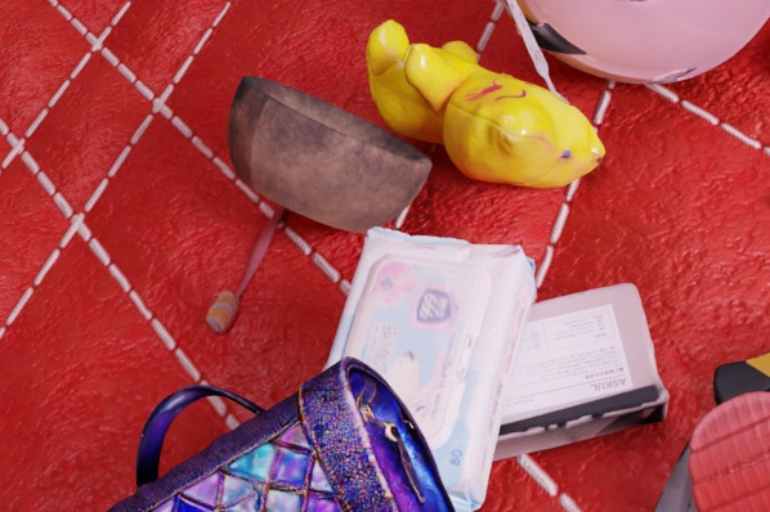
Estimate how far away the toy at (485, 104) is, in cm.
93.2
